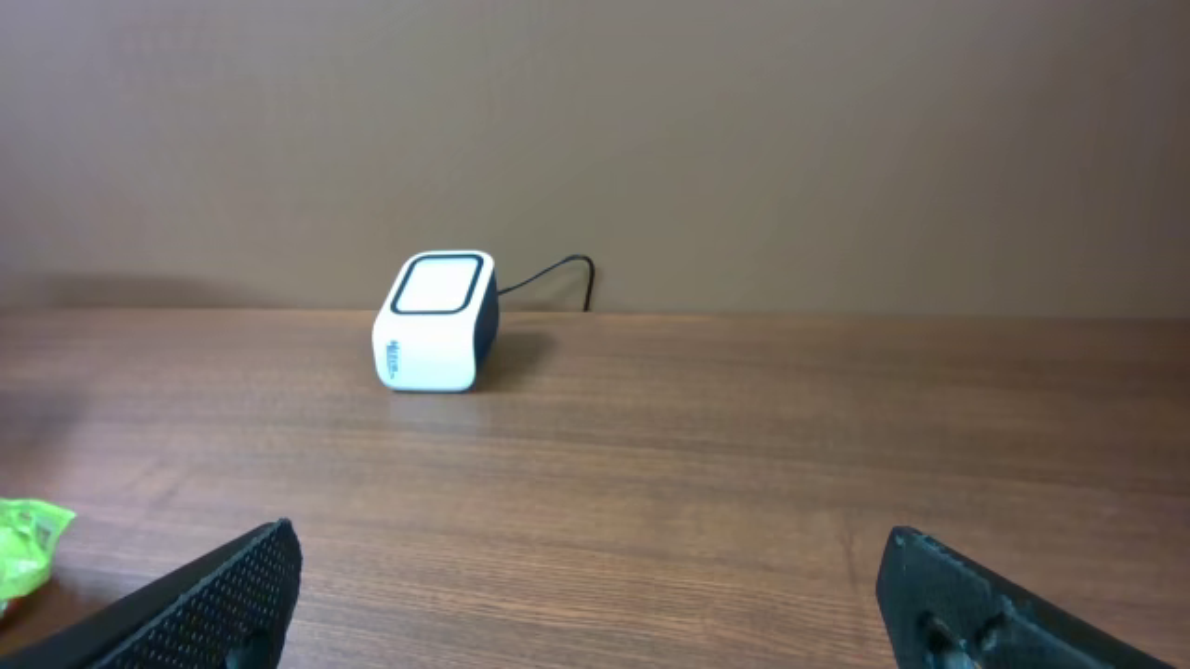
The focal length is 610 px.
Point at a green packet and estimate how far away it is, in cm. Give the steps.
Location: (34, 521)
Opposite edges: (38, 500), (38, 586)
Apparent span = 586 - 500 = 86 px
Physical span ≈ 4.7 cm
Distance from the camera = focal length × physical span / apparent span = 610 × 4.7 / 86 = 33.3 cm
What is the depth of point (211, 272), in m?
0.714
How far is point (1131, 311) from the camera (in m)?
0.547
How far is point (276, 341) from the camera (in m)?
0.629
